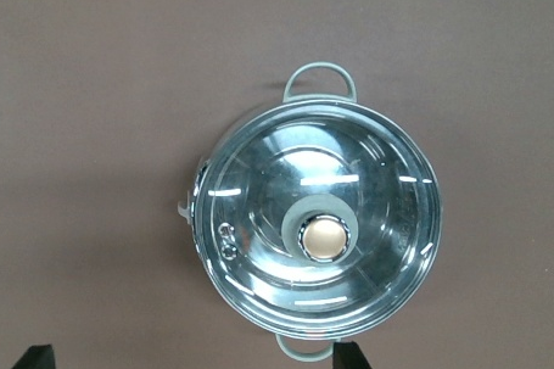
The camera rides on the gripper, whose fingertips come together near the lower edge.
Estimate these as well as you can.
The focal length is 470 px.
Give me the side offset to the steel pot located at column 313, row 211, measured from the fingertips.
Right by 9.3 centimetres

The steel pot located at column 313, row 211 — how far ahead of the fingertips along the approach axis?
26.5 centimetres

